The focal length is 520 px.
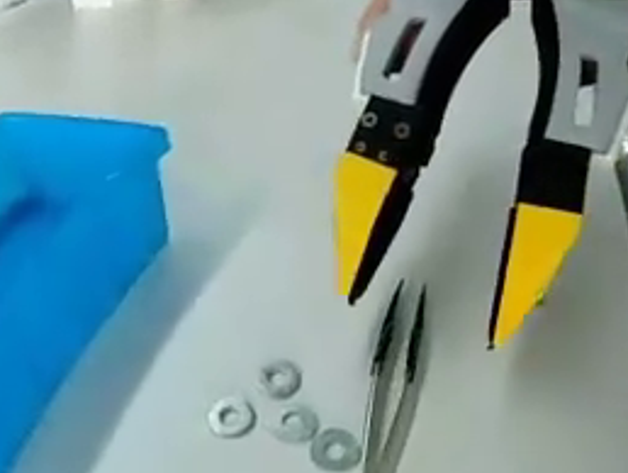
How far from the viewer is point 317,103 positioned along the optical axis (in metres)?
0.352

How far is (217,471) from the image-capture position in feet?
0.482

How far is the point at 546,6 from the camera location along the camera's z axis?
155 mm

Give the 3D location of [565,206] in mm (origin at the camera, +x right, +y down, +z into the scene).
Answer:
(77, -11, 145)

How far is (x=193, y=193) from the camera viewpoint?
0.865 feet

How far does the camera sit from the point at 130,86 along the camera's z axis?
1.251ft

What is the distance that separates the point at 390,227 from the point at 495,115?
0.741 ft

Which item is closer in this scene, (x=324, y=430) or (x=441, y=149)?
(x=324, y=430)

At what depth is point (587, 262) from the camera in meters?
0.228

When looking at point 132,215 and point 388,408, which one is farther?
point 132,215

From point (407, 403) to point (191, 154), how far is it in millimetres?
196

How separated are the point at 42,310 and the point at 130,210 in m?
0.056

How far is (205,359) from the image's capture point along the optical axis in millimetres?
181

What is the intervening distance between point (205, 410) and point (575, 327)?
0.152 metres

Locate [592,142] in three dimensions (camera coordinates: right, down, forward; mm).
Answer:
(86, -32, 143)

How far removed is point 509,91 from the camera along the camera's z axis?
397mm

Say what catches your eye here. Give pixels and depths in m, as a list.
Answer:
- tweezers [388, 427]: 0.160 m
- washers [295, 423]: 0.161 m

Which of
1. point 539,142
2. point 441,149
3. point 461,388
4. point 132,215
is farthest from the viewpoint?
point 441,149
